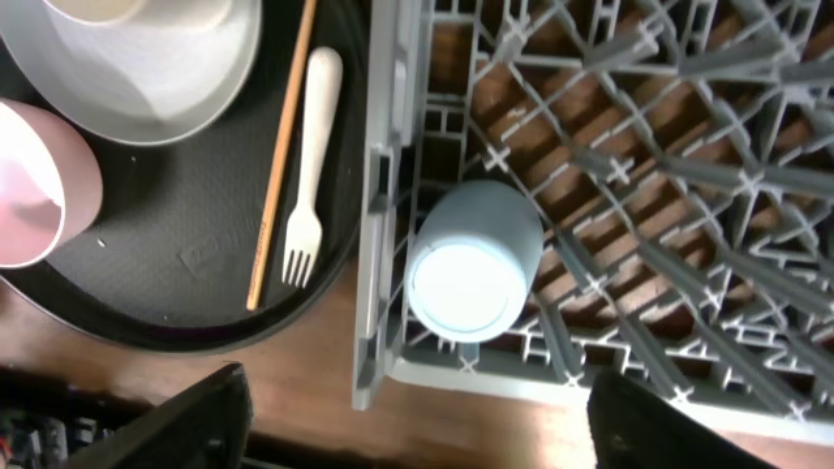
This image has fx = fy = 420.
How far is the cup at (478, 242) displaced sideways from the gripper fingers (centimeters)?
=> right by 2.8
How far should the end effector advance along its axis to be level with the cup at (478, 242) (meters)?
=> 0.095
